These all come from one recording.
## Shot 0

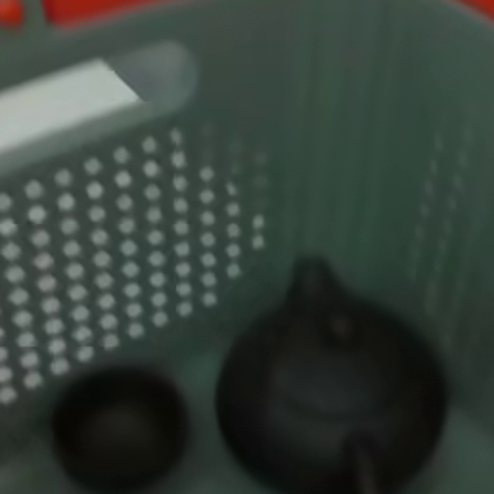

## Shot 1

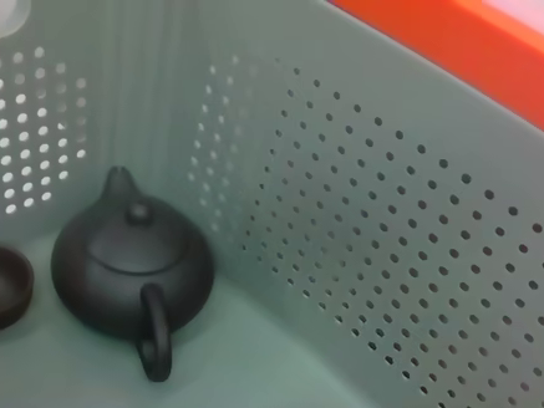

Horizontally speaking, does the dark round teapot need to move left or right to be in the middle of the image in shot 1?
right
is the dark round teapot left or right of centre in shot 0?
right
